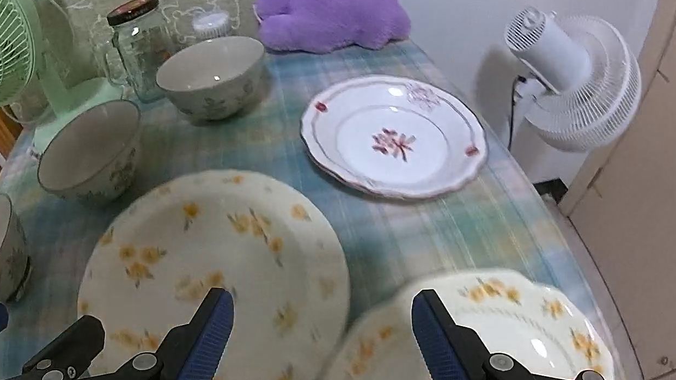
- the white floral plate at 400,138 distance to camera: 32.6 cm
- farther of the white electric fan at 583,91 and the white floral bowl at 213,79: the white electric fan
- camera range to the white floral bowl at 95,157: 30.0 cm
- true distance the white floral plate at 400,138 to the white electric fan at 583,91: 41.1 cm
